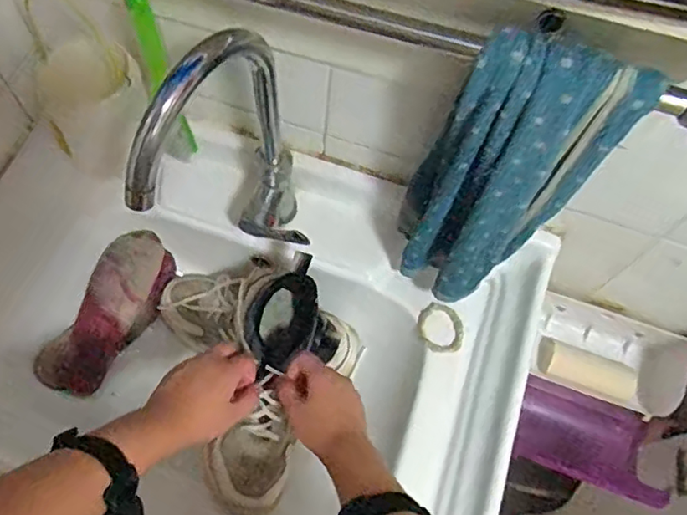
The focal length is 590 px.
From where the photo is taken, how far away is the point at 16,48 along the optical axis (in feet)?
2.213

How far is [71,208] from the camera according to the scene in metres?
0.711

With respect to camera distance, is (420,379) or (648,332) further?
(648,332)

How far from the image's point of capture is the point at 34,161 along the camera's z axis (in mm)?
701

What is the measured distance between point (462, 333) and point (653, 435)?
339mm

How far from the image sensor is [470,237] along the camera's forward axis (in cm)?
58.4

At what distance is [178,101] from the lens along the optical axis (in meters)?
0.420

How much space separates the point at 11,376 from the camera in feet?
2.245

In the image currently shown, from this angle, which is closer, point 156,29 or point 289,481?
point 156,29

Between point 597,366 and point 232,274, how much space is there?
0.552m

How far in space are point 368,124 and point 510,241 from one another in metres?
0.210

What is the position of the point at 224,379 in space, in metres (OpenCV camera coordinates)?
(-0.115, 0.118, 0.565)

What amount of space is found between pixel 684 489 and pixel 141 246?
78.3 cm

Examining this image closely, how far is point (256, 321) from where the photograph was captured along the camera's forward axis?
650mm

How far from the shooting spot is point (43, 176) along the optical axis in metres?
0.703

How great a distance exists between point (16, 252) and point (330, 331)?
1.292 feet

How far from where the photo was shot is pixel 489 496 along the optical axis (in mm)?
623

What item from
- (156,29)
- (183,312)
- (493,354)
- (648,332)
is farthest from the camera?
(648,332)

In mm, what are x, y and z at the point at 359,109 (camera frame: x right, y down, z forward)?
(17, -164, 659)

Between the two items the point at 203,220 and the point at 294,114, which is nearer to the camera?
the point at 294,114

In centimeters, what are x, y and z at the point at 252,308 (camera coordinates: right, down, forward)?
(-10.2, 5.6, 65.4)

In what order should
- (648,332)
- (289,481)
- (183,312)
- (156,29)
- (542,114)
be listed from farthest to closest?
(648,332) → (183,312) → (289,481) → (156,29) → (542,114)

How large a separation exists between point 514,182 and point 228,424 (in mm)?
333
